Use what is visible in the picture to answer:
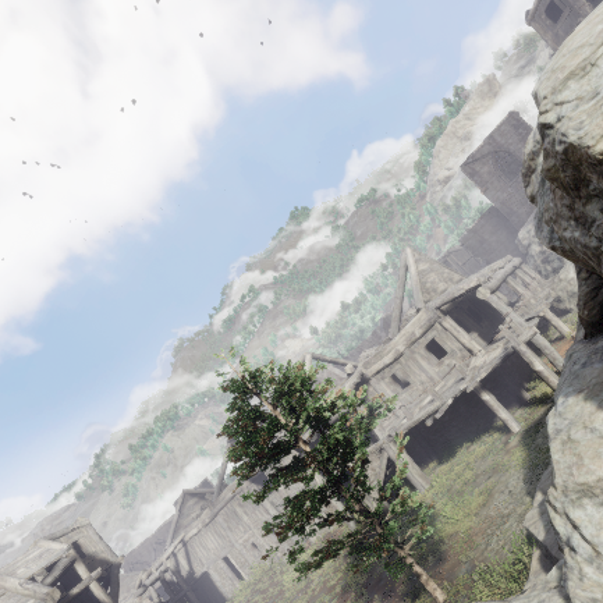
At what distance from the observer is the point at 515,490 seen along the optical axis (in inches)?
462

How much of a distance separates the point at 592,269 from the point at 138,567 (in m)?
77.1

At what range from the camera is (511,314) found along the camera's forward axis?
17.1m

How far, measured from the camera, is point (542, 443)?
510 inches

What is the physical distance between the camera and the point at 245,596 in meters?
25.5

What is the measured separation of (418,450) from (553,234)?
1631 cm

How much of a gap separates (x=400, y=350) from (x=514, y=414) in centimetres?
547

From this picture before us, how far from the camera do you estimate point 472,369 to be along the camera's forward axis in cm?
1645

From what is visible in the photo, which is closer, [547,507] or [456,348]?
[547,507]

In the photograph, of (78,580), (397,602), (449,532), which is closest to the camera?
(397,602)

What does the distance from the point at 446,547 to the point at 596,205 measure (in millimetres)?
11169

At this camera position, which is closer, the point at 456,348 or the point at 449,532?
the point at 449,532

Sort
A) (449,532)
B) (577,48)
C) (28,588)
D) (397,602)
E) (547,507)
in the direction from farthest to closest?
(28,588)
(449,532)
(397,602)
(547,507)
(577,48)

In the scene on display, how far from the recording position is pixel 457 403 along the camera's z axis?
1874 centimetres

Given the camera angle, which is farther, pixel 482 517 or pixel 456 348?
pixel 456 348

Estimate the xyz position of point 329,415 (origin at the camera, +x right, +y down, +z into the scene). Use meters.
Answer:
(0.70, 2.79, 10.43)

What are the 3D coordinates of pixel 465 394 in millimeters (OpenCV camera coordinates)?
(6658, 3818, 17189)

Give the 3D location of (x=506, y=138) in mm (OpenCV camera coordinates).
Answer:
(17689, -13656, 38988)

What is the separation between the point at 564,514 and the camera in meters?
5.23

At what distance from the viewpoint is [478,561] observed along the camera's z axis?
10.2m

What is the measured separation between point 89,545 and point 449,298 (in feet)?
71.8

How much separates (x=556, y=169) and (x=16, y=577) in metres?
23.6

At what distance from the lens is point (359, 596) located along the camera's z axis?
1395cm
